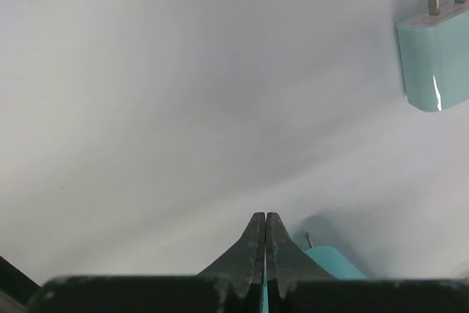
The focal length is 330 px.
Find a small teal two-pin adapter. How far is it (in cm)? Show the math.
Location: (451, 43)
Edges: (450, 0), (450, 106)
Size in the image = 106 − 0 = 106 px
True size ≈ 4.7 cm
Distance from the camera = focal length × true size ÷ size in the image = 330 × 4.7 ÷ 106 = 14.6 cm
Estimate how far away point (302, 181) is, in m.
0.193
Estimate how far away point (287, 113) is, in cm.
16.8
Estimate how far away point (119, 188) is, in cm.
17.2
